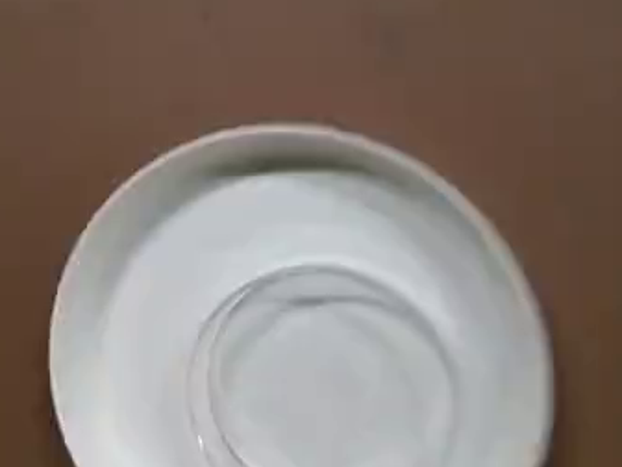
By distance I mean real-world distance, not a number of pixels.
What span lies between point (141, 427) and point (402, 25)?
0.19 metres

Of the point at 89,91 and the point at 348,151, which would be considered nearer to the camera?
the point at 348,151

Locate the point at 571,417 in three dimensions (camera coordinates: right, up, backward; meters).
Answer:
(0.093, -0.066, -0.268)

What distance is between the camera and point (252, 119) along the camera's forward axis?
27.8 centimetres

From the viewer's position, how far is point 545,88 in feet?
0.85

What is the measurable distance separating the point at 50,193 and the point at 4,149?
29 mm

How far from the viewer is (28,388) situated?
0.31 m

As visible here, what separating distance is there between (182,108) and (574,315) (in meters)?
0.17

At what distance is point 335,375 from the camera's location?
0.28m

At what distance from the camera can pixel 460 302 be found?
0.27m

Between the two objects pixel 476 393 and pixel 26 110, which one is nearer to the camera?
pixel 476 393

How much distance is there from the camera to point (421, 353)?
0.27 metres

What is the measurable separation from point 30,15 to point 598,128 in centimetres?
22.4

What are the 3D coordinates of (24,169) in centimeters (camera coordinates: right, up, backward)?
(-12.3, 2.7, -29.6)

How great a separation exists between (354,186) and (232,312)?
6.9 centimetres

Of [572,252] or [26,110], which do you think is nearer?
[572,252]

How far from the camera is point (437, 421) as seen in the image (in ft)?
0.90

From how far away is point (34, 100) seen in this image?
0.959ft

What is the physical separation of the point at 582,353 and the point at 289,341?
0.10 metres

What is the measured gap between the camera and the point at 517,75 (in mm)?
260

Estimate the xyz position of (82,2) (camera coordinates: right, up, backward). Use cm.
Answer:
(-9.3, 9.4, -28.5)
